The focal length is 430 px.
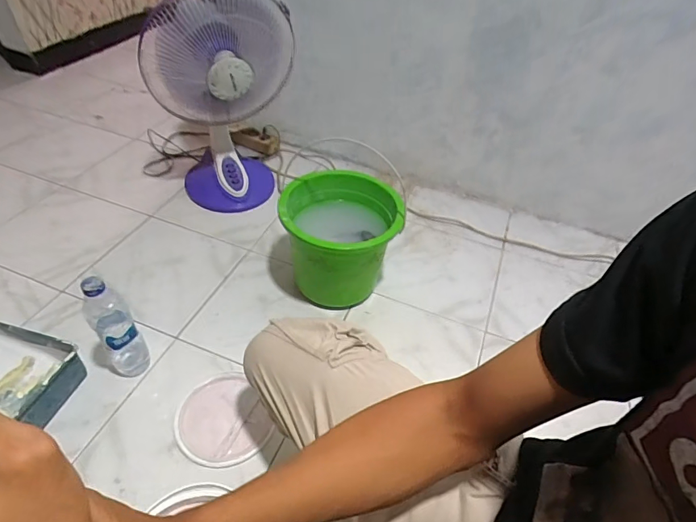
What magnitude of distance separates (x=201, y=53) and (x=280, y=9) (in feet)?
0.660

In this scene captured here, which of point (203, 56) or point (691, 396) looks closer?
point (691, 396)

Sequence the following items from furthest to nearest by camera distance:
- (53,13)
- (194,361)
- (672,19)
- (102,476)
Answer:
(53,13)
(672,19)
(194,361)
(102,476)

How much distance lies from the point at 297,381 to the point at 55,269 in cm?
83.2

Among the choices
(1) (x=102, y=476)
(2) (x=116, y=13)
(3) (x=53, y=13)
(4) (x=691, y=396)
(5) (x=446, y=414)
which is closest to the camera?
(4) (x=691, y=396)

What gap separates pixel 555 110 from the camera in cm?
113.6

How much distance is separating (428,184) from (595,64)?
0.504 meters

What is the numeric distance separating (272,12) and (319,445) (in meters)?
0.957

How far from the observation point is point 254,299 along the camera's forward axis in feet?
3.235

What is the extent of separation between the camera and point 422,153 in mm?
1310

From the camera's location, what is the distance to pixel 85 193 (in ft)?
4.077

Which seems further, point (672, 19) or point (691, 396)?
point (672, 19)

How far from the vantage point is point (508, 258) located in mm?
1149

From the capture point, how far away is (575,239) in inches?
48.04

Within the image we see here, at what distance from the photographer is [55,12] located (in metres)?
1.758

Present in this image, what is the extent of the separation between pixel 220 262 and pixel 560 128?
949mm

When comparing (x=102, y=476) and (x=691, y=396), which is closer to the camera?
(x=691, y=396)

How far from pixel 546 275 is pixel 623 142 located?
0.383 metres

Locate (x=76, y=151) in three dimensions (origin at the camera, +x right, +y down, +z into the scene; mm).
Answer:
(-915, -367, 1451)

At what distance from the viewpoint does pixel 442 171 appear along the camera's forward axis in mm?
1327

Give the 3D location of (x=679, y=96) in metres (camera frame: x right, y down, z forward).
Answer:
(0.759, -0.372, 1.015)

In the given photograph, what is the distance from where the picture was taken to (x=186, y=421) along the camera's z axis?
2.453ft

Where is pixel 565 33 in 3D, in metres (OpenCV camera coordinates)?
(0.549, -0.570, 1.124)
